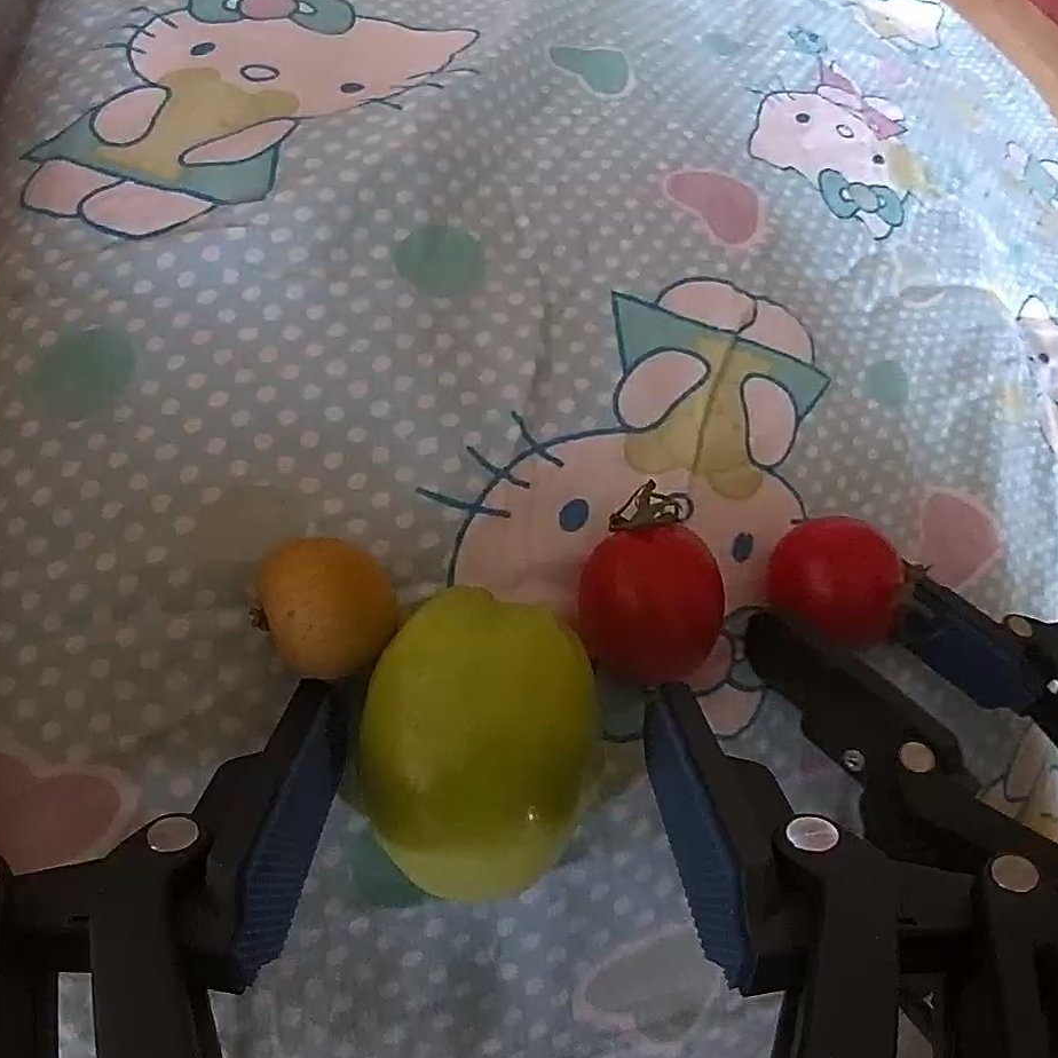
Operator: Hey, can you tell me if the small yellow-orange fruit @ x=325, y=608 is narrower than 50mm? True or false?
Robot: True
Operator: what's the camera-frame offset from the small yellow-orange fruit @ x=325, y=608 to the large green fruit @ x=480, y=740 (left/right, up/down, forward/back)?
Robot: 25mm to the right / 18mm down / 10mm back
